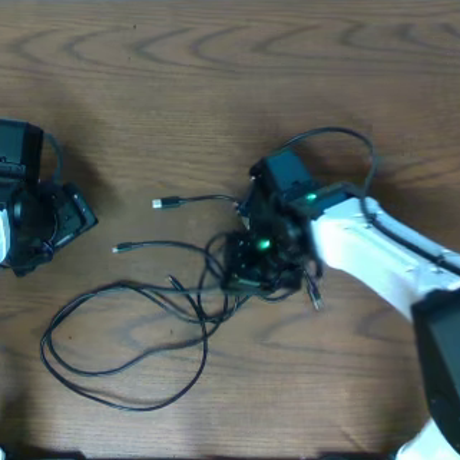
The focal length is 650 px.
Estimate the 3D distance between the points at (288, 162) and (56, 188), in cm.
27.4
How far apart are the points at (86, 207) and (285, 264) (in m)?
0.248
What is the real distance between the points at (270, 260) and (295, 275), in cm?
7.5
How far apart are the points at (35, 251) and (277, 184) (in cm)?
29.5
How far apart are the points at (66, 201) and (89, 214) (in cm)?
3.3
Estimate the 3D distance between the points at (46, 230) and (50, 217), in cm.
1.9
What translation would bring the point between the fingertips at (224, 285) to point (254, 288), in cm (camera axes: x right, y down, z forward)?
2.7, -0.3, -8.3
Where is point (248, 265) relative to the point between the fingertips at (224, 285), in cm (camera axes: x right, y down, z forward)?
1.8, -3.3, -9.6
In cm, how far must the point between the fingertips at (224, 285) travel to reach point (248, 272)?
10.5
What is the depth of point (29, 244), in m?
0.745
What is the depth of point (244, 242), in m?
0.818
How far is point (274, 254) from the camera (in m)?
0.769
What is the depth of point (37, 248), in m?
0.778
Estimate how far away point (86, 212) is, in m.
0.797
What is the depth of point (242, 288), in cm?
82.2
